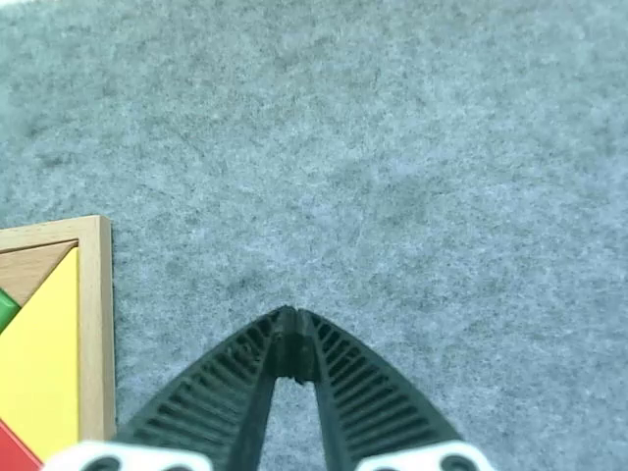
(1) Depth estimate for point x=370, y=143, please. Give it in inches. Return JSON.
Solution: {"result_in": 7.5}
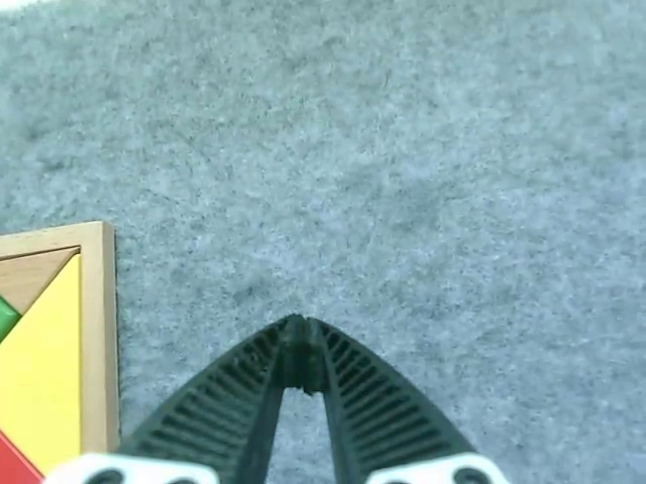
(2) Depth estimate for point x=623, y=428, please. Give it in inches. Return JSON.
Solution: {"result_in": 6.2}
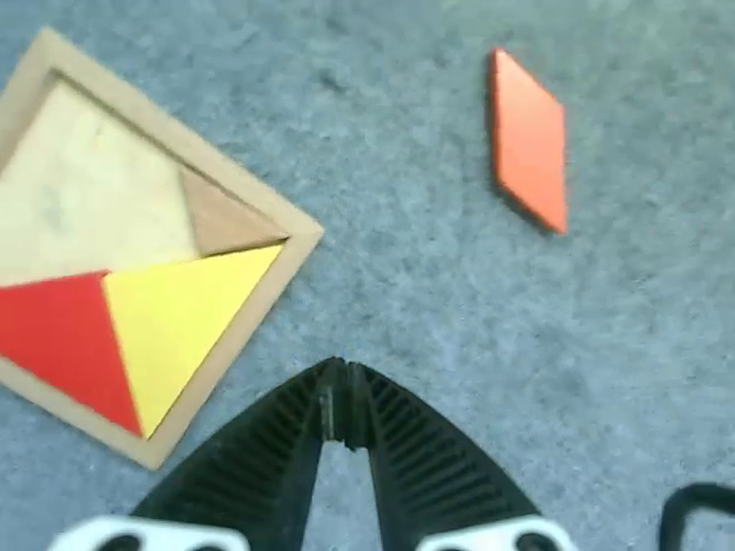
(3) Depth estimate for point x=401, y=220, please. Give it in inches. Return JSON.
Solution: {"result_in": 8.2}
